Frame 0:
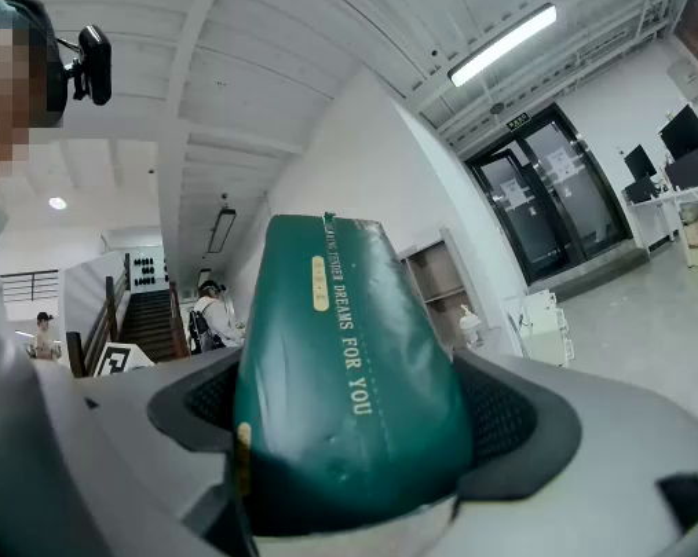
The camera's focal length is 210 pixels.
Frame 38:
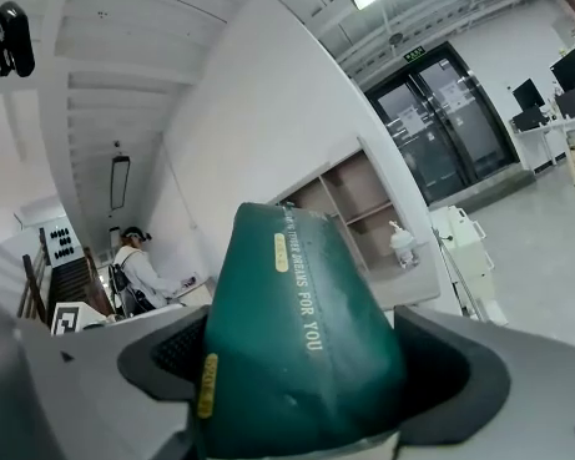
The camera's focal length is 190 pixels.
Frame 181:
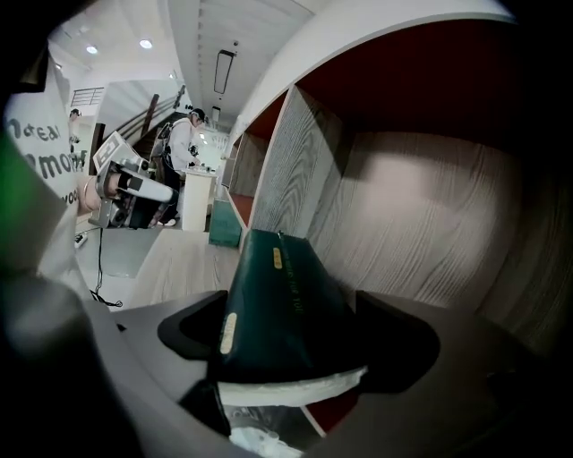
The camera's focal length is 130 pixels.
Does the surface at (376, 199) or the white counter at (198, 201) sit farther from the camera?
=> the white counter at (198, 201)
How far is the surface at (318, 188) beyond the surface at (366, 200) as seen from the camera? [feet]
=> It's 0.1 feet farther away.
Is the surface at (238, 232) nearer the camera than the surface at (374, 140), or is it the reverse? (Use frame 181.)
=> The closer one is the surface at (374, 140).
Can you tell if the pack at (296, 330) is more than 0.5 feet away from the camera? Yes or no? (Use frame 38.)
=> No
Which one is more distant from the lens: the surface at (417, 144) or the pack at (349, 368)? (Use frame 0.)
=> That's the surface at (417, 144).
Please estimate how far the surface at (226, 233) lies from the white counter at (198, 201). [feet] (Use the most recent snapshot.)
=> Roughly 3.6 feet.
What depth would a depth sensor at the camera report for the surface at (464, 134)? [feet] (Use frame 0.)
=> 8.3 feet or so.
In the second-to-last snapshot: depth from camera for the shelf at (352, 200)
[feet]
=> Close to 3.1 feet.
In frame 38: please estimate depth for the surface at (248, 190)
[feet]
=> It's about 4.5 feet away.
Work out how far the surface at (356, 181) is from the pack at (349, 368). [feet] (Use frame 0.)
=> Around 5.3 feet, point to point.
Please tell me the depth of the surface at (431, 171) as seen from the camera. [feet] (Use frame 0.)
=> Its depth is about 3.5 feet.
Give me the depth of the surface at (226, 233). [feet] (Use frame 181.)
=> Depth: 2.3 feet.
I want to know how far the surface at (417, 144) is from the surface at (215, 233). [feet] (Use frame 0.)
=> My estimate is 8.7 feet.
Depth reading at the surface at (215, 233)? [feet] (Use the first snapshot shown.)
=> Roughly 8.2 feet from the viewpoint.
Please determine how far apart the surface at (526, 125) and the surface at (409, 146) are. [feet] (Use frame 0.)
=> I get 9.7 feet.
